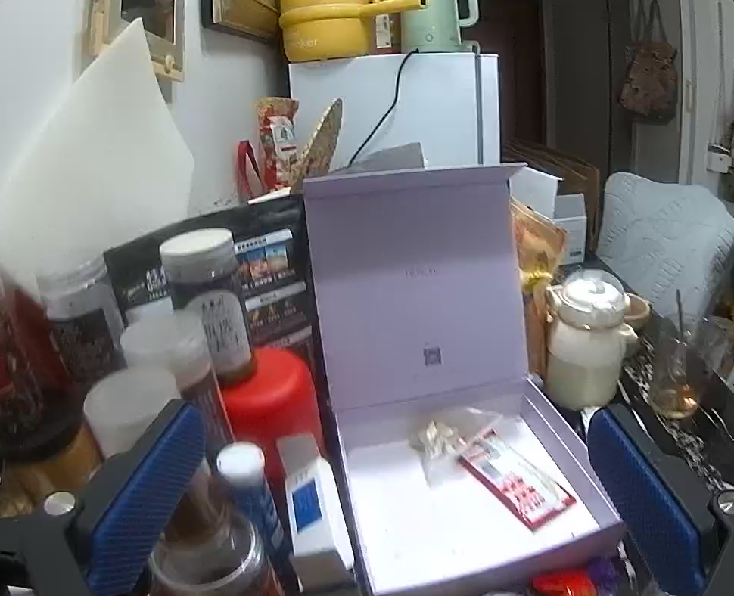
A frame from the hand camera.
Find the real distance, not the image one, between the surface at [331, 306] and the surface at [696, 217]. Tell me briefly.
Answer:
68.4 centimeters
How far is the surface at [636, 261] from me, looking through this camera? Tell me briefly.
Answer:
The depth is 83.8 centimeters.
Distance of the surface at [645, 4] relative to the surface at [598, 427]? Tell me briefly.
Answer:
Looks like 266.8 centimeters.
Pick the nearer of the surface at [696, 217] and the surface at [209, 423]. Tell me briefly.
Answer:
Going with the surface at [209, 423].
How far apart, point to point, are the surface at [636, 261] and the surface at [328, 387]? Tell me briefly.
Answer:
They're about 71.2 centimeters apart.
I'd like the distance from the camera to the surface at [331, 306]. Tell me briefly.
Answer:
47.0 centimeters.
